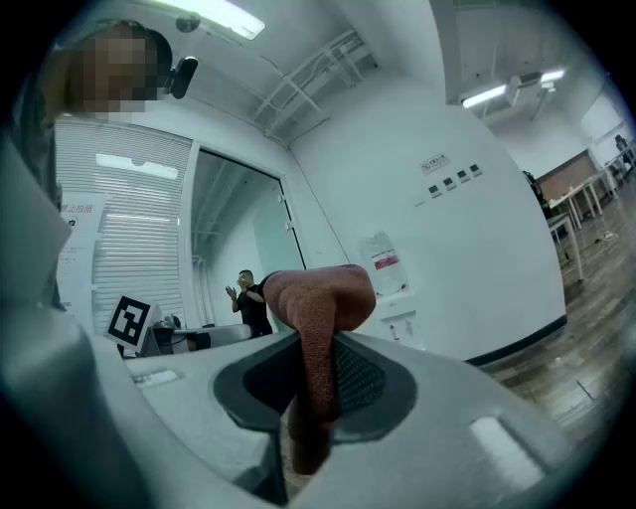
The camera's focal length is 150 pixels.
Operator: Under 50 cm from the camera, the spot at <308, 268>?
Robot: no
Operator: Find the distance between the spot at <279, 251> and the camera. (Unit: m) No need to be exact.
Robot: 1.62 m
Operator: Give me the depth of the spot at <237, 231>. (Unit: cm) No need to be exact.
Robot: 264 cm
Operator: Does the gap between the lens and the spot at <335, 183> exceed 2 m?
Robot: no
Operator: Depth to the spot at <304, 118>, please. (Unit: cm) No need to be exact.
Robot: 167 cm
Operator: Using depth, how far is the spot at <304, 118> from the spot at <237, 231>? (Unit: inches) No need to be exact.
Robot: 87 in
